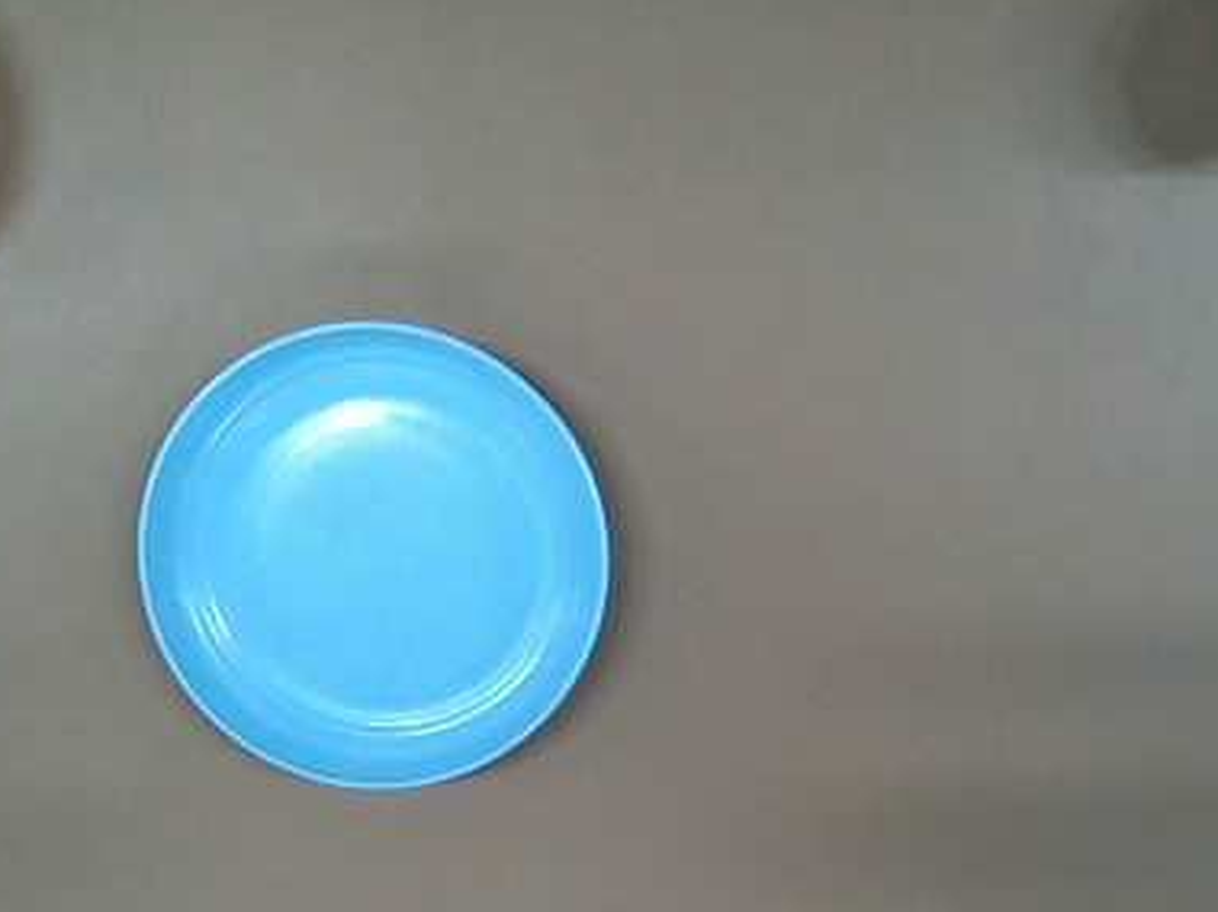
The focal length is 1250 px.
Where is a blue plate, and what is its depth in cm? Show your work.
Location: (371, 515)
Edges: (205, 388), (541, 724)
Apparent size = √((541 − 205)² + (724 − 388)²) = 475 px
Physical size ≈ 20.0 cm
Distance = focal length × physical size ÷ apparent size = 1250 × 20.0 ÷ 475 = 52.6 cm
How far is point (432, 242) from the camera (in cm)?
52.3
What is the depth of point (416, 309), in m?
0.527
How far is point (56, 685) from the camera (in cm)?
55.6
